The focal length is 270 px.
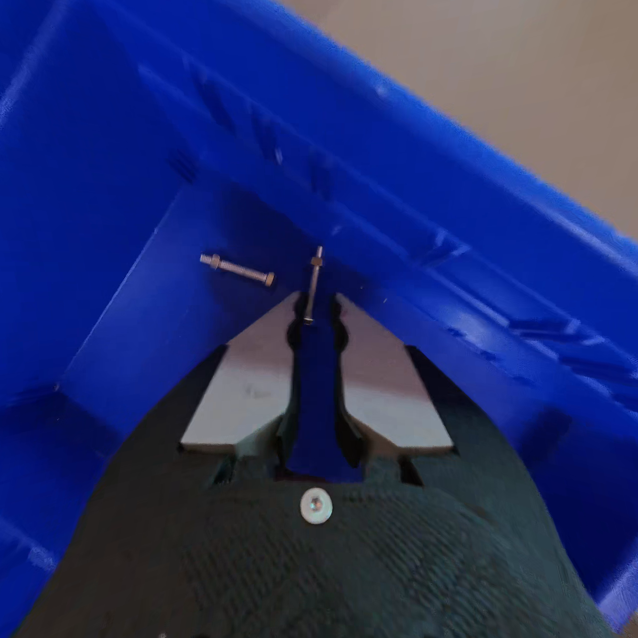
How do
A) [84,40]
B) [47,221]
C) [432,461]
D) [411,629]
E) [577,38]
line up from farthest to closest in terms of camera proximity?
[577,38] → [47,221] → [84,40] → [432,461] → [411,629]

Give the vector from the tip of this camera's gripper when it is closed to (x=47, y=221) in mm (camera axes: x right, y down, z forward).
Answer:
(-113, -26, -41)

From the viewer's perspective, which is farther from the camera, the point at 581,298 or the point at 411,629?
the point at 581,298

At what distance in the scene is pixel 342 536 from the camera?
4.6 centimetres

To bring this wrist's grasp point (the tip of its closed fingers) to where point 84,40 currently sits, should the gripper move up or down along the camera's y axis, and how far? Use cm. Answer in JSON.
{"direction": "up", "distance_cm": 7.8}

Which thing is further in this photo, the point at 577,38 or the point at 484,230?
the point at 577,38

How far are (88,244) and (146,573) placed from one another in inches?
5.77

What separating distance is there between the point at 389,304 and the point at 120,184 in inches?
5.89

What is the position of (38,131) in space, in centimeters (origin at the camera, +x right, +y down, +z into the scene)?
(-9.8, -6.5, 9.3)

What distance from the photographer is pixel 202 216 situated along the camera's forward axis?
159mm

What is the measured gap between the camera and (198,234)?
159mm

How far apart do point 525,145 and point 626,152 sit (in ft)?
0.176

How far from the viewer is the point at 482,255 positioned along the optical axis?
7.8 cm

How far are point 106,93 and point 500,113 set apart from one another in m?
0.191

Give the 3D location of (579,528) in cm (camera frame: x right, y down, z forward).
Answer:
(12.3, 9.9, 12.6)

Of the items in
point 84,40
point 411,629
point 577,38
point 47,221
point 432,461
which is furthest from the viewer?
point 577,38

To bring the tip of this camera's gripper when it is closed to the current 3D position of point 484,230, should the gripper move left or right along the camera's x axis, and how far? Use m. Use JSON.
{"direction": "right", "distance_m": 0.043}

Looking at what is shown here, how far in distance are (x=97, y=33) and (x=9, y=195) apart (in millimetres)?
64

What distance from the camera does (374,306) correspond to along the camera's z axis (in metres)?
0.156

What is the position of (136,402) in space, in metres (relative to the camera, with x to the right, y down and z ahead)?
(-0.112, 0.051, 0.164)

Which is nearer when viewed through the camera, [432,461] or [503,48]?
[432,461]

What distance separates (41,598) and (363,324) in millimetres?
98

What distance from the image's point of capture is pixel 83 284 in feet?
0.467

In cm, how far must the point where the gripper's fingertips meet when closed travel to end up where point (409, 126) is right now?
10.2

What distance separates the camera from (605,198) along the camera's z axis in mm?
149

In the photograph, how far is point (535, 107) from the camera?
5.86 inches

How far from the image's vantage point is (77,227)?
12.3 centimetres
